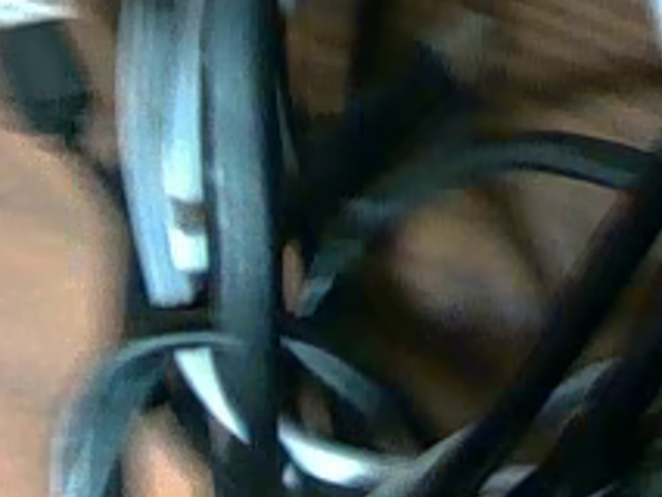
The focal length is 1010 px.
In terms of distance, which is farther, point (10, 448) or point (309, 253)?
point (10, 448)

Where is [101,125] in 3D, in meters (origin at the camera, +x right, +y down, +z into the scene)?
(-0.037, -0.021, 0.181)

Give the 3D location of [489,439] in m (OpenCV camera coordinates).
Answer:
(0.016, 0.019, 0.100)

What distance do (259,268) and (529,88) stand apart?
0.041 meters

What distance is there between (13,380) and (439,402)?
0.318 ft

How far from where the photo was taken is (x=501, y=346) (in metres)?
0.131

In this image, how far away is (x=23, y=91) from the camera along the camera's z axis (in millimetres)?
176

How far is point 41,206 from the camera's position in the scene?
0.637ft

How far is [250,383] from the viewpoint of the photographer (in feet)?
0.385

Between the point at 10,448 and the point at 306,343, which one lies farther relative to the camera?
the point at 10,448

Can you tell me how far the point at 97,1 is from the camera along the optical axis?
18.1 centimetres

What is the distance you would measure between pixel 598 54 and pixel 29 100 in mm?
97

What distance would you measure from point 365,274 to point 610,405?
2.32 inches

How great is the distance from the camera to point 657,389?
0.291 ft

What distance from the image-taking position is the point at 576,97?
122mm

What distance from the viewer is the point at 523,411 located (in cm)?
9.8

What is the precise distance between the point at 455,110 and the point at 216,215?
0.035 m

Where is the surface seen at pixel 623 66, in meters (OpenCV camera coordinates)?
(0.035, -0.022, 0.117)

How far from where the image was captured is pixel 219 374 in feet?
0.398
